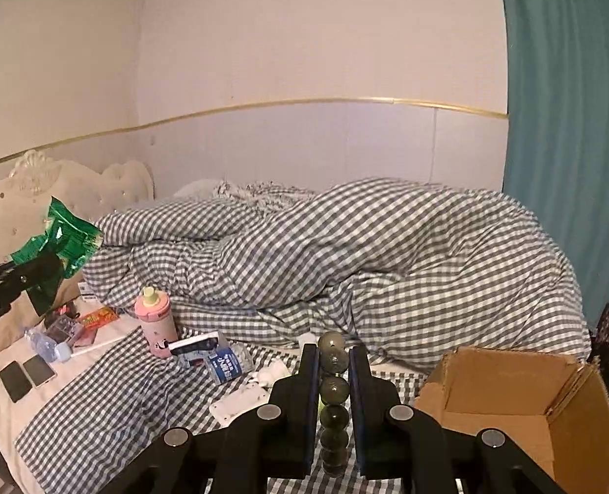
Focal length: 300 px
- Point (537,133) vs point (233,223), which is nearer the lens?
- It's point (233,223).
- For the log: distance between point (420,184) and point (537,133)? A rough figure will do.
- Around 979 mm.
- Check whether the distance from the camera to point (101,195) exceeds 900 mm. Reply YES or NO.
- YES
